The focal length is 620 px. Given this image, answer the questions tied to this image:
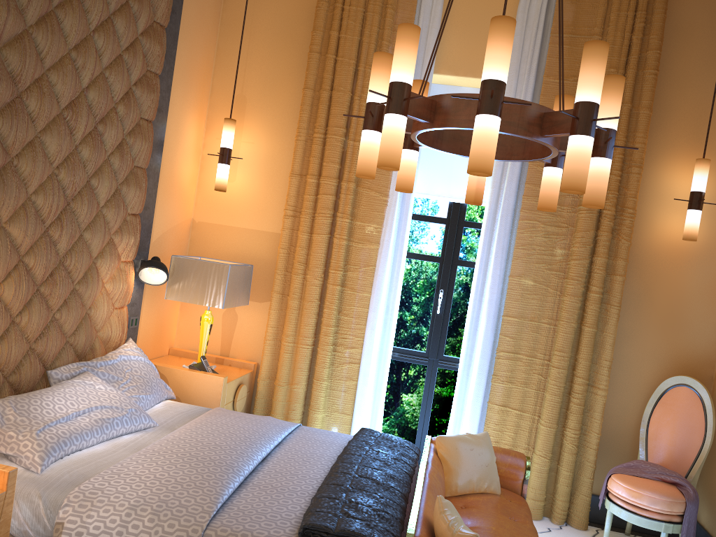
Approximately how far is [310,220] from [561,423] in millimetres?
2255

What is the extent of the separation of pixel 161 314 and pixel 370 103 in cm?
265

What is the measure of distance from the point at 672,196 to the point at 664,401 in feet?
4.58

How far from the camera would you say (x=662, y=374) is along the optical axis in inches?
169

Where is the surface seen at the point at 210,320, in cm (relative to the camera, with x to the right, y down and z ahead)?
(-103, 27, 431)

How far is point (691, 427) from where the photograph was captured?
4.00 meters

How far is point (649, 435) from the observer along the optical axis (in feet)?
13.7

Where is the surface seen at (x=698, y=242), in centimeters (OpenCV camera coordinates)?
(233, -27, 424)

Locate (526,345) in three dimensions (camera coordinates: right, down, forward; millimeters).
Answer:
(1167, 441, 4303)

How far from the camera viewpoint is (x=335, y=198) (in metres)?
4.47

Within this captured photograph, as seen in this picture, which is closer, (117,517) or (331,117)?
(117,517)

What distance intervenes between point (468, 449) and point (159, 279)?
87.7 inches

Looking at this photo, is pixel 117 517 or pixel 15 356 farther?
pixel 15 356

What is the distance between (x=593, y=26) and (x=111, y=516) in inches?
160

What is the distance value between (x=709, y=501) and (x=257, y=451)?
300 cm

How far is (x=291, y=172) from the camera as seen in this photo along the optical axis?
14.7 feet

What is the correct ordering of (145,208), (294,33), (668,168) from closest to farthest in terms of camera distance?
(145,208) < (668,168) < (294,33)

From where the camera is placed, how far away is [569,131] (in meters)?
2.25

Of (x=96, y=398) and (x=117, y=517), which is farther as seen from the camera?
(x=96, y=398)

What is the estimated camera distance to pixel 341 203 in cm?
443

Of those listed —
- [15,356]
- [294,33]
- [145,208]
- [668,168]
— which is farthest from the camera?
[294,33]

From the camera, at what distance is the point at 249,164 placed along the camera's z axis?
4.75 meters

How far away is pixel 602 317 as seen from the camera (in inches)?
166
